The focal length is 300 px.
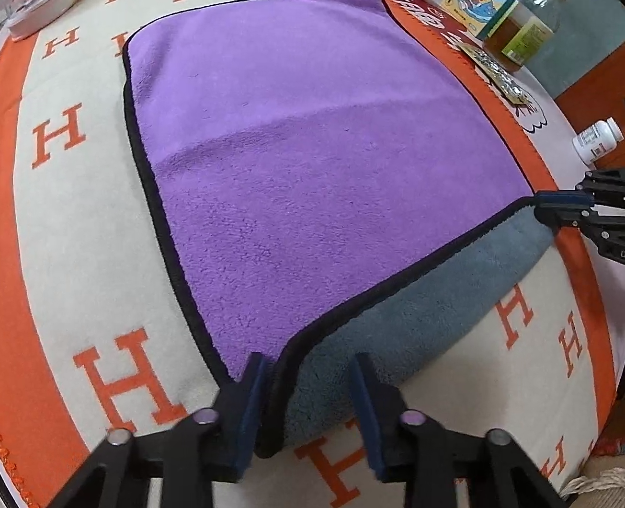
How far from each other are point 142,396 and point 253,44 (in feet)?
0.792

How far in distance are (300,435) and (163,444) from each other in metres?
0.062

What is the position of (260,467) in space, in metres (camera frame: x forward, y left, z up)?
(0.110, 0.024, -0.099)

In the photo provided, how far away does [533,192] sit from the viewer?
219 millimetres

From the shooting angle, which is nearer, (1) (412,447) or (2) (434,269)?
(1) (412,447)

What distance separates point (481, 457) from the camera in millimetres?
57

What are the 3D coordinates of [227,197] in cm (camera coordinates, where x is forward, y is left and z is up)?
(14.1, 4.2, 2.9)

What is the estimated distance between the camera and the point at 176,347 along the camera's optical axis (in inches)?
4.67

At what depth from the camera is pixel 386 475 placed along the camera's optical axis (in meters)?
0.059

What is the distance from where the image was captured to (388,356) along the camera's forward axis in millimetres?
127

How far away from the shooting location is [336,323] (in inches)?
4.88

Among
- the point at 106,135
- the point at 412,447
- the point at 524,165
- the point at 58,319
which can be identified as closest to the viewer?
the point at 412,447

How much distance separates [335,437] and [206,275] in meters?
0.100

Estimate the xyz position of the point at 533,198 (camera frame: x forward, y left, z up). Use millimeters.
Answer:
(199, -191, 54)

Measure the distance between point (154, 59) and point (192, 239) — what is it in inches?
6.04

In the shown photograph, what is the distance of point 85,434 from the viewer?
9.1 centimetres

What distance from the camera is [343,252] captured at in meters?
0.147

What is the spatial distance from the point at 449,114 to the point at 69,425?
0.335m

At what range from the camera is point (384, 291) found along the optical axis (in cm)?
13.8

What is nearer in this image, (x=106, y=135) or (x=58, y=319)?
(x=58, y=319)

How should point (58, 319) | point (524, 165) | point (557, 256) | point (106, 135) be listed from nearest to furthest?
point (58, 319) → point (106, 135) → point (557, 256) → point (524, 165)

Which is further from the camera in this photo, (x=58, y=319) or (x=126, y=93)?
(x=126, y=93)

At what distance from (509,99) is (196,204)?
0.384 metres
